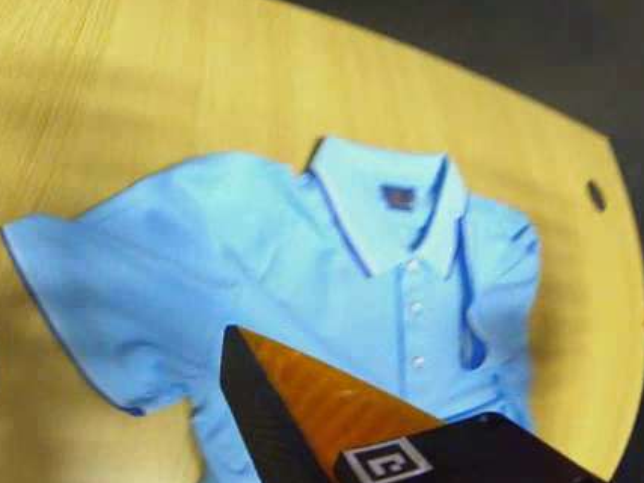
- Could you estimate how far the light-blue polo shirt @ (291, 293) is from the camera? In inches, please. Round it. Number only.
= 13
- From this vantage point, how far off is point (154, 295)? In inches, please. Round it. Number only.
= 11
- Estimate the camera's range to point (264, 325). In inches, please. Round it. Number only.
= 12
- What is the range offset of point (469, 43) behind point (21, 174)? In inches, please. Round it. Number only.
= 11
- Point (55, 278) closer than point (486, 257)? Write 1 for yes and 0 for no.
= 1
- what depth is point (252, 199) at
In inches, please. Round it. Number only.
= 13
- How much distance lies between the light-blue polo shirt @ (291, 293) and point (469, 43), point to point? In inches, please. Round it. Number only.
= 17
